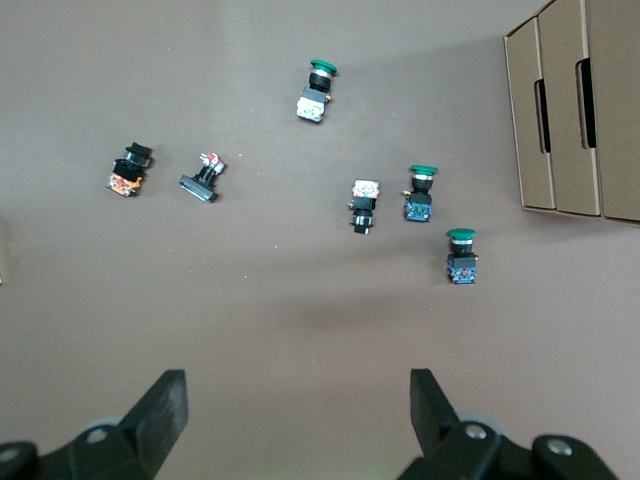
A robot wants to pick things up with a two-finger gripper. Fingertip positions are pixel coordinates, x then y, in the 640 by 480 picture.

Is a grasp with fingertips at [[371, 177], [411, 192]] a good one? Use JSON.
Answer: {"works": false, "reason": "finger_hits_object"}

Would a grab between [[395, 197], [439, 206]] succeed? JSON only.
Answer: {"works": true}

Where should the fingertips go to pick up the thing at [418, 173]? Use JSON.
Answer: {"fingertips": [[400, 191], [435, 194]]}

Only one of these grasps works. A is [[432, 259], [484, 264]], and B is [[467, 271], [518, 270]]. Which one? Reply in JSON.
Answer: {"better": "A", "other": "finger_hits_object"}

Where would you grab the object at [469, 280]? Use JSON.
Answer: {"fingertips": [[440, 255], [479, 255]]}

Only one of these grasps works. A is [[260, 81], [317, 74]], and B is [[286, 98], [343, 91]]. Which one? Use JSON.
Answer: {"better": "B", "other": "finger_hits_object"}

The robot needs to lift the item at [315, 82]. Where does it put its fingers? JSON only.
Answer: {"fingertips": [[298, 86], [336, 99]]}

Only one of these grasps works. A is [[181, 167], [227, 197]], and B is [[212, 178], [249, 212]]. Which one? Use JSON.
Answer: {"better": "A", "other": "finger_hits_object"}

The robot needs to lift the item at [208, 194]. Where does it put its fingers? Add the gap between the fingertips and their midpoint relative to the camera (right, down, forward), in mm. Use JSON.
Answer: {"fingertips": [[193, 153], [223, 201]], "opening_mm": 82, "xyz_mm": [-168, -94, 569]}

